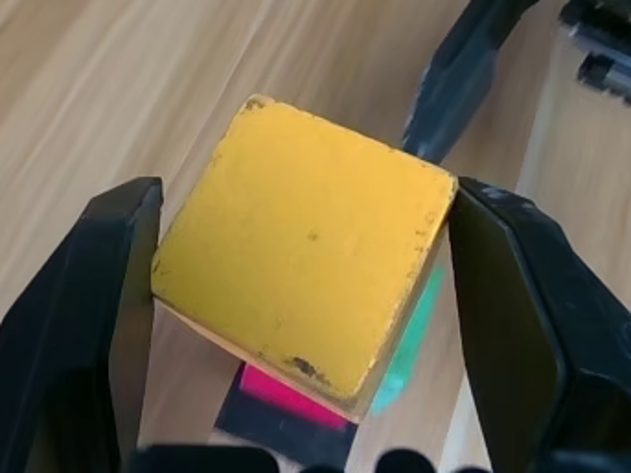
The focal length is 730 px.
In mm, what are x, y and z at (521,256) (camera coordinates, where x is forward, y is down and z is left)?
(101, 2, -27)

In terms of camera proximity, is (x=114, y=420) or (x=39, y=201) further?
(x=39, y=201)

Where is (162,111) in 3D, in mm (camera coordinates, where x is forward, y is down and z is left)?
(332, -59, 72)

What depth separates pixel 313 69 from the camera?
13.93 inches

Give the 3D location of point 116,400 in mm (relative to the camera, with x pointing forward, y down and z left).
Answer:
(85, 19, 23)

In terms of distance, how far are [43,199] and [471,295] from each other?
23.9 cm

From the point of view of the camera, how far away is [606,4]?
0.22 m

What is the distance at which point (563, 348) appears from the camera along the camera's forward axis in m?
0.09

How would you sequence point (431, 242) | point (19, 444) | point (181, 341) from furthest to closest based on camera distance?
1. point (181, 341)
2. point (431, 242)
3. point (19, 444)

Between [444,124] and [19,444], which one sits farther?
[444,124]

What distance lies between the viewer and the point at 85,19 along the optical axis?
347mm

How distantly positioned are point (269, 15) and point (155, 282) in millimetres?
274

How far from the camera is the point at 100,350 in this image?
8.1cm

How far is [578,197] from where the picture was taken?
0.34 m

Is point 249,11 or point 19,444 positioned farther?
point 249,11

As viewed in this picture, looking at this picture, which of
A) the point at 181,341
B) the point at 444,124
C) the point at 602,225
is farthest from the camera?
the point at 602,225

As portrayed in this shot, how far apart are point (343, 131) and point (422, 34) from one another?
0.27 meters

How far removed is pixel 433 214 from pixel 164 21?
275mm

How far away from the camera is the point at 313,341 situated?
11.1 centimetres

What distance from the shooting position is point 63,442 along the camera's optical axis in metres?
0.08

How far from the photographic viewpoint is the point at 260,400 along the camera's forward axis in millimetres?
287

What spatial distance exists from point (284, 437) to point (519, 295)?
20.2 centimetres

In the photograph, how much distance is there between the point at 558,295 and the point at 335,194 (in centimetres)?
3.9
